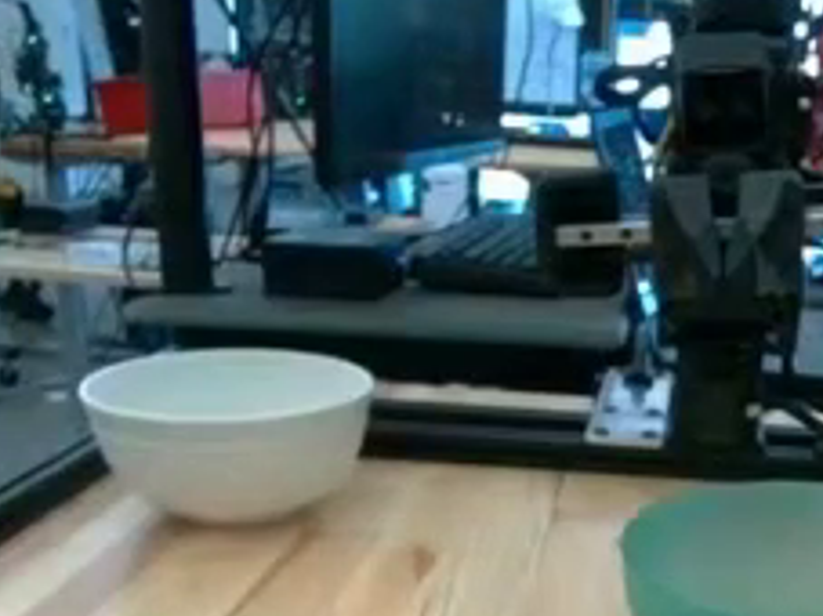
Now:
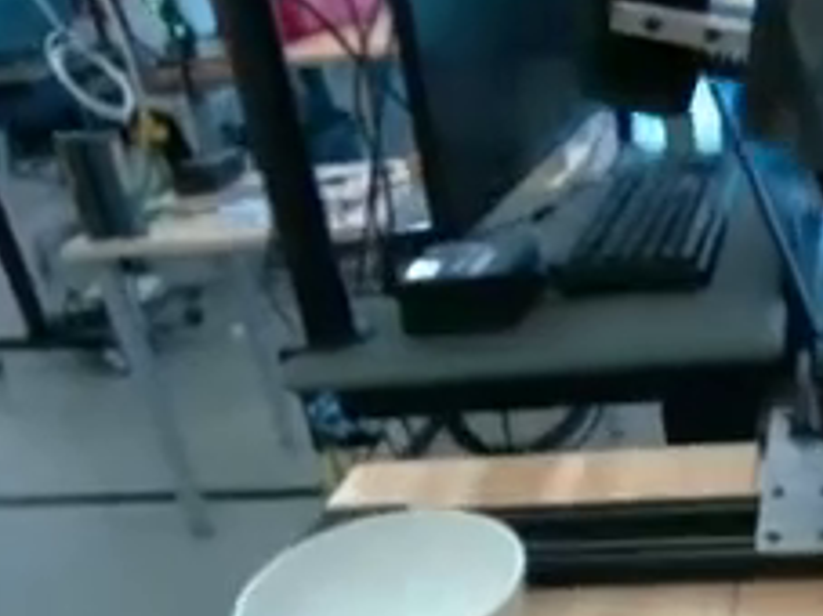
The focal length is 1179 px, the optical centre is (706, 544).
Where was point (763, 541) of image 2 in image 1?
[591, 434]
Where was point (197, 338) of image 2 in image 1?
[8, 399]
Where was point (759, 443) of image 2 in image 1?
[594, 392]
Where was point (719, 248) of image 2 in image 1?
hidden
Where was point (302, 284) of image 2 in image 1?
[168, 233]
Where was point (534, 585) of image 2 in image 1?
[371, 455]
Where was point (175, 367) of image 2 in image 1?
out of view
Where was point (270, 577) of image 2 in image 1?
[119, 372]
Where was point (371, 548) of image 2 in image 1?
[222, 373]
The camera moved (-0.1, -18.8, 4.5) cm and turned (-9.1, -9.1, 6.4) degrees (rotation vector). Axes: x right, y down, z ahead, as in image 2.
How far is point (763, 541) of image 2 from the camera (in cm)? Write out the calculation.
Match in image 1: (591, 434)
Lens distortion: small
Without the rotation = (591, 434) rotated by (9.1, 9.1, -6.4) degrees = (756, 245)
Parallax in y = 245 - 541 = -296 px
Pixels from centre = 245 - 544 = -299 px
Depth = (focal length * move down - pixels from centre * move ahead) / parallax = (1179 * (-18.8) - (-299) * 4.5) / (-296) = (-22165.2 - (-1345.5)) / (-296) = -20819.7 / (-296) = 70.3 cm
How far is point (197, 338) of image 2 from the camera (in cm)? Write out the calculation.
Match in image 1: (8, 399)
Lens distortion: small
Without the rotation = (8, 399) rotated by (9.1, 9.1, -6.4) degrees = (206, 288)
Parallax in y = 288 - 338 = -50 px
Pixels from centre = 288 - 544 = -256 px
Depth = (focal length * move down - pixels from centre * move ahead) / parallax = (1179 * (-18.8) - (-256) * 4.5) / (-50) = (-22165.2 - (-1152)) / (-50) = -21013.2 / (-50) = 420.3 cm
